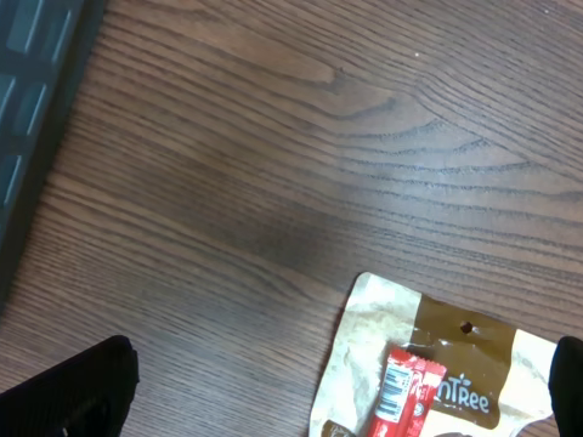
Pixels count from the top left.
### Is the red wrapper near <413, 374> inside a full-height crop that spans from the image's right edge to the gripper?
yes

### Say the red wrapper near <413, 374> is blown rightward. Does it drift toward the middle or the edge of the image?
the edge

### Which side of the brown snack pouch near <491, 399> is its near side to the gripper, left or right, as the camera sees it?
left

